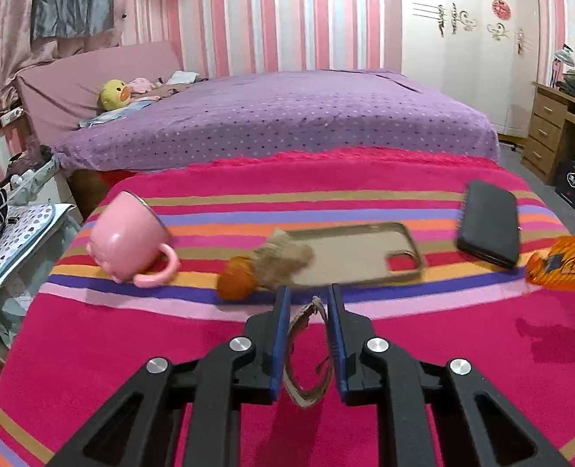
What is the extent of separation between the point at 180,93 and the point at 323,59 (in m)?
1.502

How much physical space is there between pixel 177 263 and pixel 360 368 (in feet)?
0.722

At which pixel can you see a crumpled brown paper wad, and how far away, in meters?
(284, 257), 0.203 meters

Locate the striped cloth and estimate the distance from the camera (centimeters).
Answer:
[462,325], 17.8 centimeters

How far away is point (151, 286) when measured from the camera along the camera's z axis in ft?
0.766

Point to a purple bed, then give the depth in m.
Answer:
(272,114), 0.888 m

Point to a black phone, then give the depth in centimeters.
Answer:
(491, 221), 25.0 centimeters

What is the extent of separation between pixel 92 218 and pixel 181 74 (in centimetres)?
259.6

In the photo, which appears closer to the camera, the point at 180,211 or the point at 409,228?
the point at 409,228

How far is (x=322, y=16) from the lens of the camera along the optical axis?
202.8cm

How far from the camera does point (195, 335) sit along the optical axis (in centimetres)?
19.8

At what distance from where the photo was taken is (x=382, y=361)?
0.068 m

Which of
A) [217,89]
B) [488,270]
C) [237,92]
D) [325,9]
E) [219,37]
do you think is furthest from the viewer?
[219,37]

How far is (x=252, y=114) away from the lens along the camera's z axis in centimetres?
90.0

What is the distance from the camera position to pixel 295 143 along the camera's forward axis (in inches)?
36.01

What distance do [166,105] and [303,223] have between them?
4.626ft

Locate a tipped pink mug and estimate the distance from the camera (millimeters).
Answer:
(129, 238), 223 millimeters

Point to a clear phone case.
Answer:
(364, 252)

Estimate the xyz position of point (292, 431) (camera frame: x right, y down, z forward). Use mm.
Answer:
(0, 124, 137)

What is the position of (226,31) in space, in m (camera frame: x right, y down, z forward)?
(-0.674, -2.059, 2.179)

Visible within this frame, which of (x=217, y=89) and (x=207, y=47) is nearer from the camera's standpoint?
(x=217, y=89)

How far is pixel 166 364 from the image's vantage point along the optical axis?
67 millimetres

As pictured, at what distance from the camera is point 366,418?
0.139 metres
